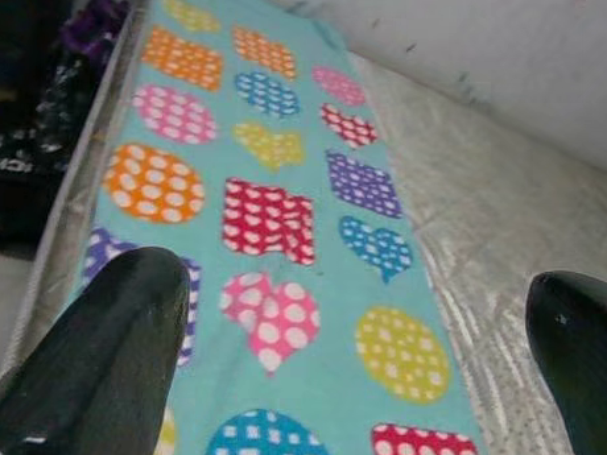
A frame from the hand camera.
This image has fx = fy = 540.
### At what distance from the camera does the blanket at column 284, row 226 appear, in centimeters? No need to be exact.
Somewhere near 71 centimeters.

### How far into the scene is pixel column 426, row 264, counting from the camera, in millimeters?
Maybe 810 millimeters.

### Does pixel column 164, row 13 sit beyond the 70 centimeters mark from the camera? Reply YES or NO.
YES.

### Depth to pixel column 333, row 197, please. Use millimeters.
Depth: 820 millimeters.

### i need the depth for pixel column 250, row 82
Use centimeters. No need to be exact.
About 96 centimeters.

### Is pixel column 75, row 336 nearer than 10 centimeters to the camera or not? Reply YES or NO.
YES.

